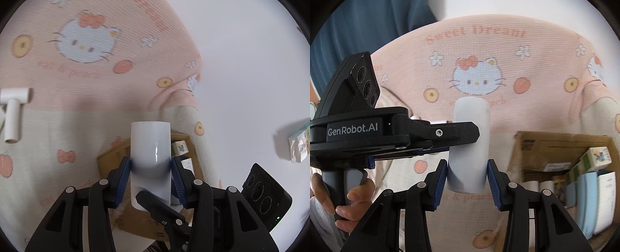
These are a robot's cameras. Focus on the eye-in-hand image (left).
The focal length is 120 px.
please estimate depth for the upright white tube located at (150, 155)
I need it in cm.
Roughly 11.0 centimeters.
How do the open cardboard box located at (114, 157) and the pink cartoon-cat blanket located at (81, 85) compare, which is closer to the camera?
The open cardboard box.
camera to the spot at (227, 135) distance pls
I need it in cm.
Roughly 51.8 centimeters.
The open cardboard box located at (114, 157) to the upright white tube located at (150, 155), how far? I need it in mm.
Roughly 182 millimeters.
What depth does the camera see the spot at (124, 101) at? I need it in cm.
Roughly 47.3 centimeters.
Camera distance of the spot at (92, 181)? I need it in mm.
Roughly 283 millimeters.
